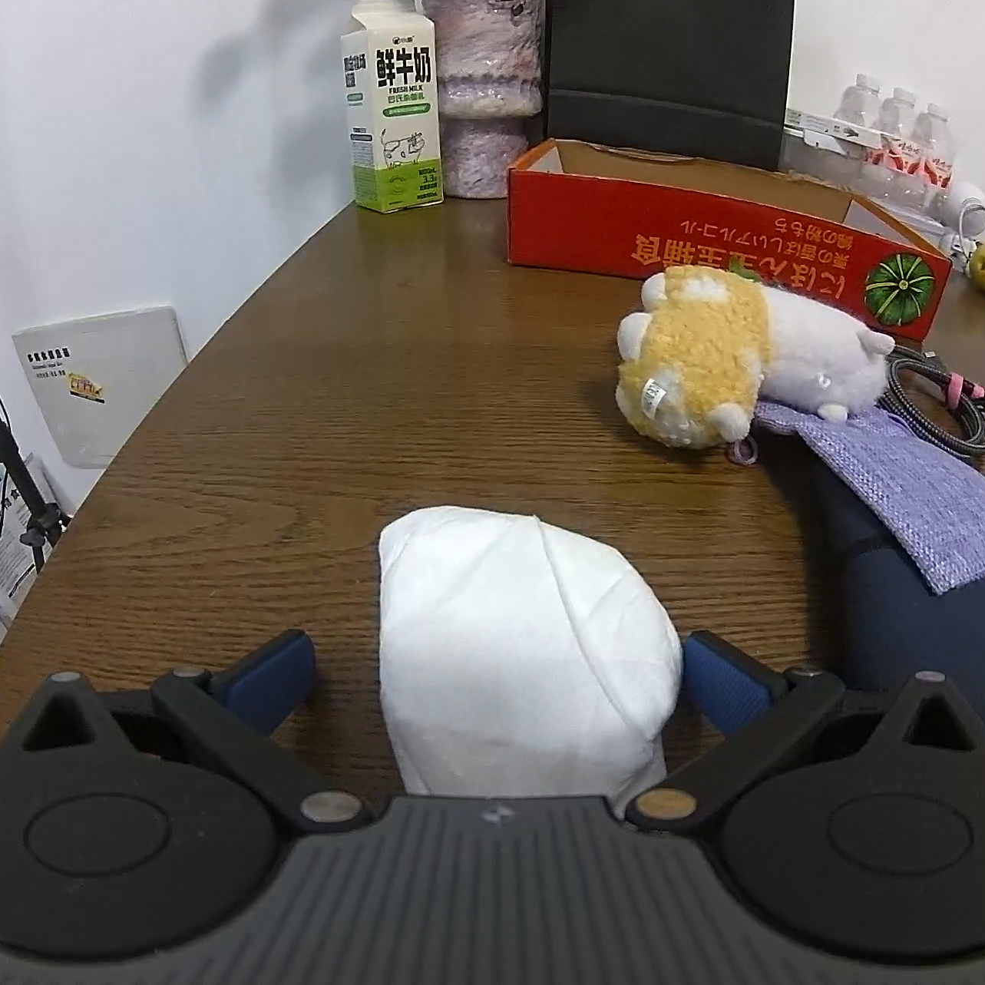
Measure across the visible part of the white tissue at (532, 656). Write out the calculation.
Actual size ≈ 7.5 cm
Edge pixels: (380, 646), (680, 666)
Apparent size = √((680 - 380)² + (666 - 646)²) = 301 px
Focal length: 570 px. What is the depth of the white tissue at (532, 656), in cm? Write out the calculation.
Distance = focal length · actual size / apparent size = 570 · 7.5 / 301 = 14.2 cm
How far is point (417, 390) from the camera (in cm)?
26.3
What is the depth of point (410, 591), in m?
0.15
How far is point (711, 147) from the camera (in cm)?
49.6
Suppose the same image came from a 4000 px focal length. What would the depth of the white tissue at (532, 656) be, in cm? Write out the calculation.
Distance = focal length · actual size / apparent size = 4000 · 7.5 / 301 = 99.7 cm
